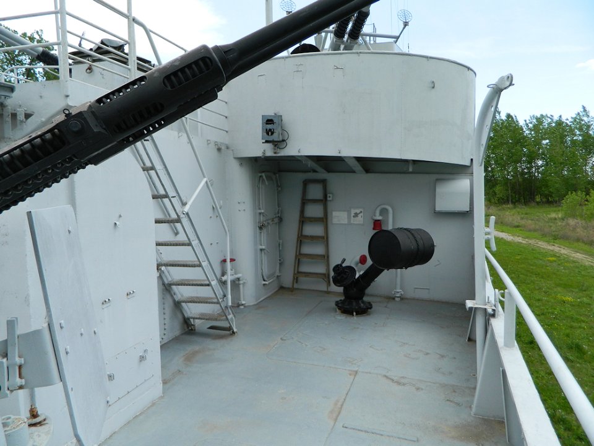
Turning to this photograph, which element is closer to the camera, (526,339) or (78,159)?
(78,159)

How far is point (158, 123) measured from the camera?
1785mm

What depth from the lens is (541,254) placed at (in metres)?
17.0

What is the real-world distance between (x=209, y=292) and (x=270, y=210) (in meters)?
2.16

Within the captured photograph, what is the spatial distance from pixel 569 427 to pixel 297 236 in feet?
16.1

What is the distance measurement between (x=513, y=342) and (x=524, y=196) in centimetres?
4164

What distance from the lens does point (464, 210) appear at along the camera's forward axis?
708cm

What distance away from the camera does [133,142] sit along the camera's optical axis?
181cm

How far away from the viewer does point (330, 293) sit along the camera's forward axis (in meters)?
7.97

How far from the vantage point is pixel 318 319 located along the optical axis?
6.41 meters

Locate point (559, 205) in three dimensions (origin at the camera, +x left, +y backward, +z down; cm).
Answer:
(-2167, -3606, -141)

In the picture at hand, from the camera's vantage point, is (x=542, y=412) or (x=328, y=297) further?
(x=328, y=297)

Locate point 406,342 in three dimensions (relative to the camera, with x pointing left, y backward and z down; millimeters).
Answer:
(-1390, -5520, 1515)

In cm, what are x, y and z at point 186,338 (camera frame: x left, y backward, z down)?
(141, -558, 148)

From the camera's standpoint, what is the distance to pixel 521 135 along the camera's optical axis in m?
39.5

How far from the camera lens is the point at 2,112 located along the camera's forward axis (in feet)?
9.98

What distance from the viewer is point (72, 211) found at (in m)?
2.03

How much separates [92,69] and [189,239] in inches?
157

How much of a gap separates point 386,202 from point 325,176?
121 cm

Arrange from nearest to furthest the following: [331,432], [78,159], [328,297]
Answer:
[78,159] < [331,432] < [328,297]

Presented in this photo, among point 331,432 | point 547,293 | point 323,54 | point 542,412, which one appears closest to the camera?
point 542,412

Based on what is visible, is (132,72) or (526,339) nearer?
(132,72)

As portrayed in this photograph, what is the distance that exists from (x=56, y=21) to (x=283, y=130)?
363 centimetres
